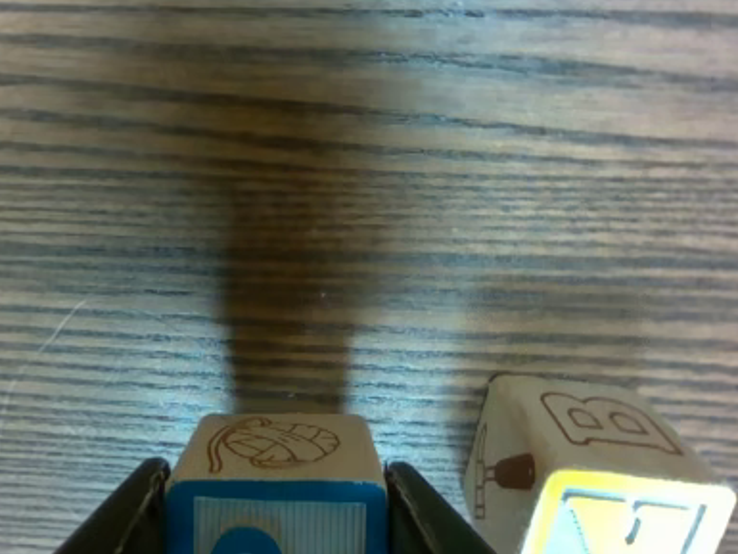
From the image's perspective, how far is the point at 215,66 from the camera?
102 millimetres

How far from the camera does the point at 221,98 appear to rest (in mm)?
104

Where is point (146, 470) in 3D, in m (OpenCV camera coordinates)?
(-0.031, 0.027, 0.084)

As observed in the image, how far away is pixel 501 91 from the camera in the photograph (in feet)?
0.357

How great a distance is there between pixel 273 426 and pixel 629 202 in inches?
2.91

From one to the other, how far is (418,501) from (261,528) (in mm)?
20

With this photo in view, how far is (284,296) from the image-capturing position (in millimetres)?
117

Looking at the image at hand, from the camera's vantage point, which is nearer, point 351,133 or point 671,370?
point 351,133

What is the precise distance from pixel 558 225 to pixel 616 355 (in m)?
0.030

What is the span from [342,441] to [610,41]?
78mm

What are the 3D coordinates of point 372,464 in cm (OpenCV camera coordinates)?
(0.0, 2.6, 8.8)

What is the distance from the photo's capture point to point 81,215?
0.108 metres

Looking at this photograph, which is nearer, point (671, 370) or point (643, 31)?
point (643, 31)

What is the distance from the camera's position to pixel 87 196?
0.107 metres

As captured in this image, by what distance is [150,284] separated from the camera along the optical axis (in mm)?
114

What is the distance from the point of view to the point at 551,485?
10.0cm

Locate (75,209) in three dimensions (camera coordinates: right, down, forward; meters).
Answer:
(-0.054, -0.012, 0.108)

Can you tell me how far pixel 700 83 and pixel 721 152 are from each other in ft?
0.042

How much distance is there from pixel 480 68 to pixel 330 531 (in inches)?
3.01

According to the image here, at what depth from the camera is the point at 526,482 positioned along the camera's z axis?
0.346 feet
